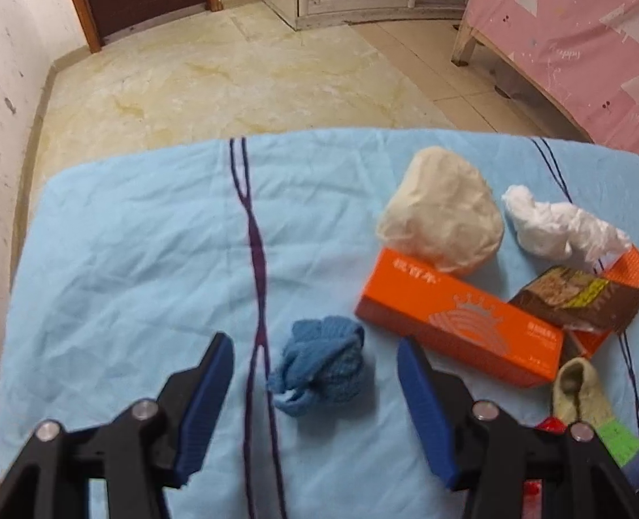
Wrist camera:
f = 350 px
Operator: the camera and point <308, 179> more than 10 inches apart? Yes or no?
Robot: No
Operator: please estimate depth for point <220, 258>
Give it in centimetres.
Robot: 15 centimetres
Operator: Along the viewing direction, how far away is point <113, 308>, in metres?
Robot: 0.14 metres
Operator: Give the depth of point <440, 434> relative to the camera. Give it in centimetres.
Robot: 8 centimetres
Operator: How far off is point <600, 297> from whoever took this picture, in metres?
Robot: 0.11 metres
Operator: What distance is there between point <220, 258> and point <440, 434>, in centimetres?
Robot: 12 centimetres
